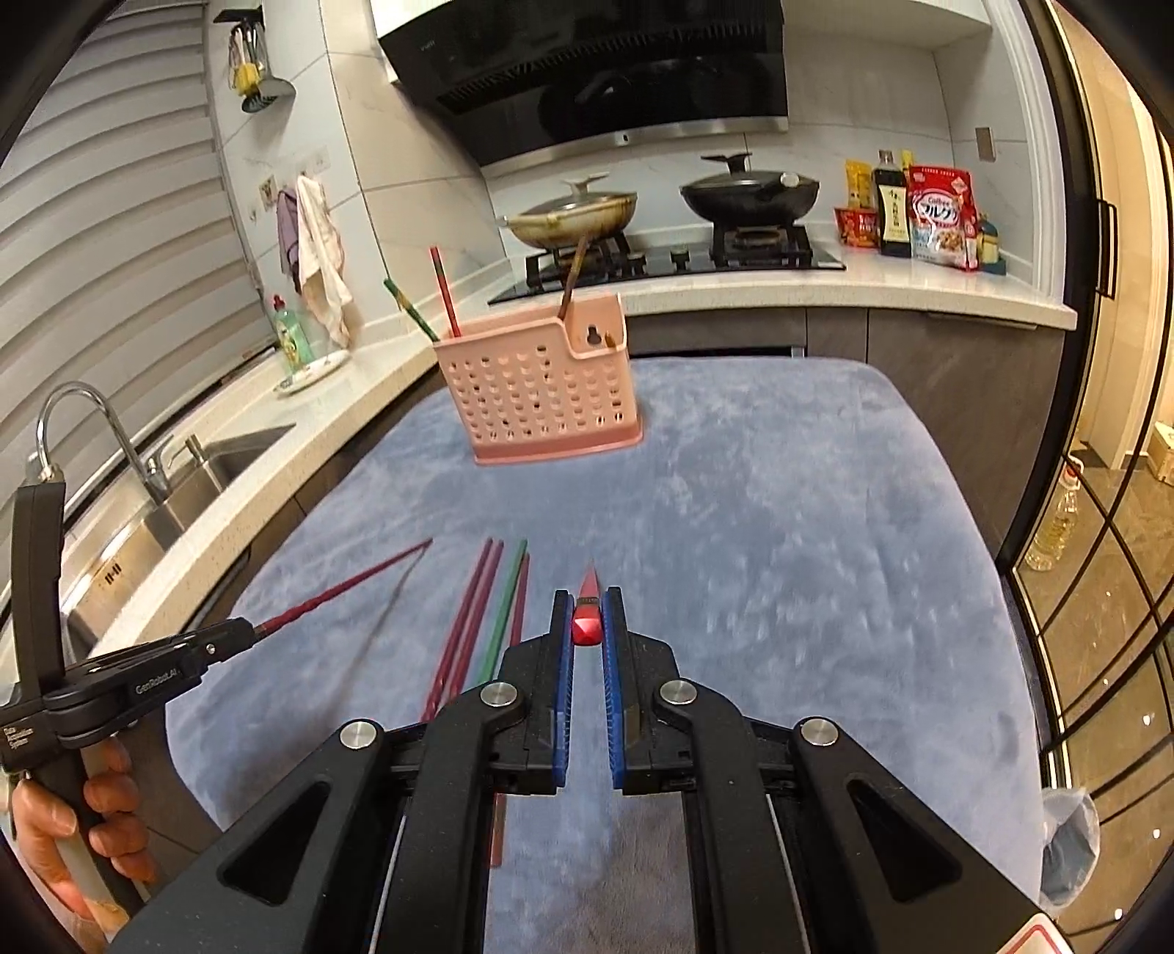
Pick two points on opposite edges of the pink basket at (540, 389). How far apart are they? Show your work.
Actual span ≈ 16.0 cm
Edge pixels: (525, 308), (551, 459)
Apparent span = sqrt((551 - 525)^2 + (459 - 308)^2) = 153 px
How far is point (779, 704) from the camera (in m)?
0.221
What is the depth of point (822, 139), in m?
0.835
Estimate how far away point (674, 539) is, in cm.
34.2
